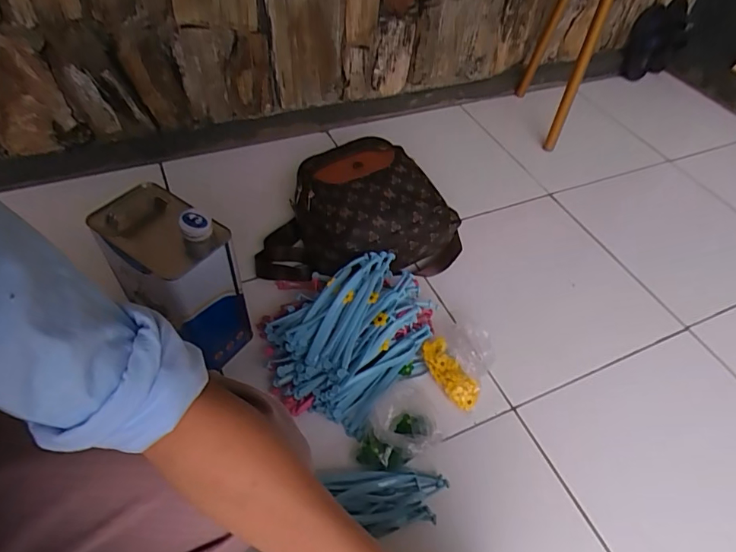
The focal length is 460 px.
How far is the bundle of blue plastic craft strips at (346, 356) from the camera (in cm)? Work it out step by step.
Endpoints: (272, 385), (418, 284)
True span ≈ 27.3 cm
Span in the image = sqrt((418 - 272)^2 + (385 - 284)^2) = 178 px
Depth = focal length * true span / span in the image = 460 * 27.3 / 178 = 70.6 cm
